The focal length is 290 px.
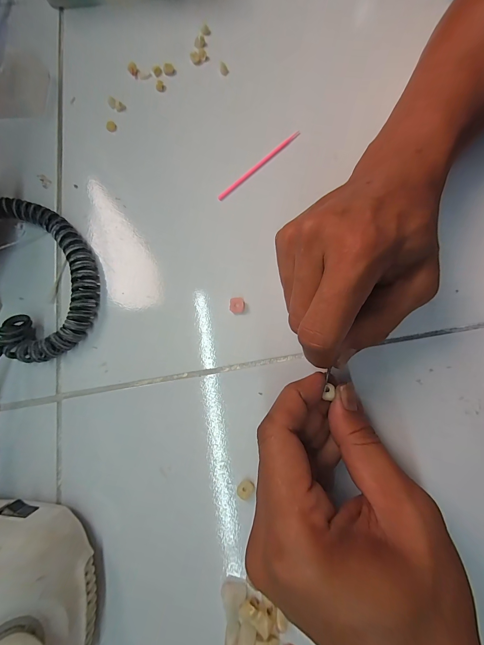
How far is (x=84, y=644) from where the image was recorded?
16.1cm

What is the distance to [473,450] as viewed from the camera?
188 millimetres

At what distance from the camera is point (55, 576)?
0.509ft

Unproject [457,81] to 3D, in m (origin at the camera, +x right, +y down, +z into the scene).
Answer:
(0.145, -0.162, 0.176)

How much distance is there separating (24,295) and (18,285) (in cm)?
1.0

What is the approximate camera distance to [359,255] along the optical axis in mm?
130

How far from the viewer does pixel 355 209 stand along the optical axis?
0.468 feet

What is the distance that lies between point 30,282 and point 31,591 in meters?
0.186

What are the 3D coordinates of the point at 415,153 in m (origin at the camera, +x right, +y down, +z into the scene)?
(0.109, -0.106, 0.167)

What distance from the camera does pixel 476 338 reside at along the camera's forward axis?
203mm

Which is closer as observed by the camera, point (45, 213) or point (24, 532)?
point (24, 532)

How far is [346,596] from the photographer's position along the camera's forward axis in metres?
0.111

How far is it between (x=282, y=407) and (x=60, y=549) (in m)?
0.141

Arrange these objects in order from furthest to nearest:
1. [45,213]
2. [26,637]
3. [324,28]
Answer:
1. [324,28]
2. [45,213]
3. [26,637]

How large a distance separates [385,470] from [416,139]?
0.638 feet

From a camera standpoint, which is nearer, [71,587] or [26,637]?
[26,637]

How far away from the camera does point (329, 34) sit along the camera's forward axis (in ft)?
1.179

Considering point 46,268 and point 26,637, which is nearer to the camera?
point 26,637

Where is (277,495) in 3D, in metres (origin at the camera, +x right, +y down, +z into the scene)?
(0.017, 0.074, 0.128)

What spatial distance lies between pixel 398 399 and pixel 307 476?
10.4cm

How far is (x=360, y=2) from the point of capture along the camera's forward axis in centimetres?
32.2

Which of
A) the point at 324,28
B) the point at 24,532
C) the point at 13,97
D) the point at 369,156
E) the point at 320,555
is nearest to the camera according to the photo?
the point at 320,555

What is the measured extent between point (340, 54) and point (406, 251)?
435mm
